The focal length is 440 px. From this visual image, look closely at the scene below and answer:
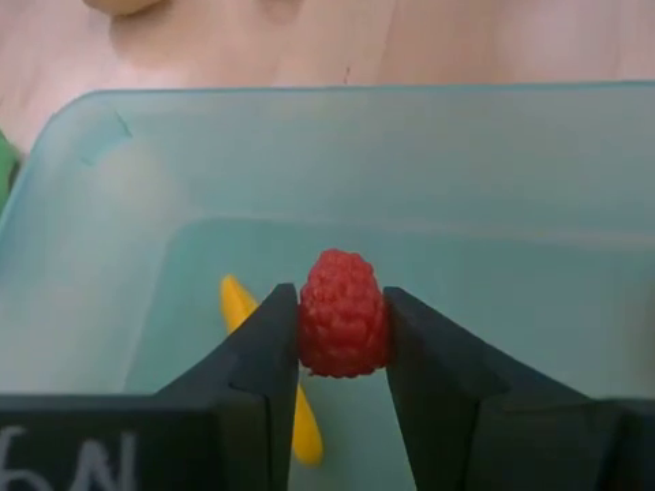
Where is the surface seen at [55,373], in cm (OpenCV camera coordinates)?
(-8.4, 4.0, 12.9)

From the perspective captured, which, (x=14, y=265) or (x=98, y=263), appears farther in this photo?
(x=98, y=263)

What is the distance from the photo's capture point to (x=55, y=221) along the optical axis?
128mm

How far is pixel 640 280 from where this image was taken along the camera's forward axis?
5.87 inches

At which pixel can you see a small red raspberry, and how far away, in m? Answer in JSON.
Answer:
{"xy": [344, 313], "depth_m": 0.093}

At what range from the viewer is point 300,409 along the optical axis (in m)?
0.138

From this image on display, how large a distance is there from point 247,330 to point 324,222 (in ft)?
0.310

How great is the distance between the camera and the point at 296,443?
0.442 feet

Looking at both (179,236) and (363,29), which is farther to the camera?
(363,29)

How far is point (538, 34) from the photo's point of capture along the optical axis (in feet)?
0.638

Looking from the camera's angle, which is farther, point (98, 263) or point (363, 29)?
point (363, 29)

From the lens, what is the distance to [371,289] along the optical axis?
98mm

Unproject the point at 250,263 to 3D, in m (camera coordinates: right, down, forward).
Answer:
(-0.030, 0.007, 0.170)

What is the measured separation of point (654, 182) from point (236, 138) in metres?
0.144

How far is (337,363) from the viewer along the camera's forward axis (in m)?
0.092

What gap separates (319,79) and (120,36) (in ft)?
0.414

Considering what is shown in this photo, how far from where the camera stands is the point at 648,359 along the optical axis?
140 mm

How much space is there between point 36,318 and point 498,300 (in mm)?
146
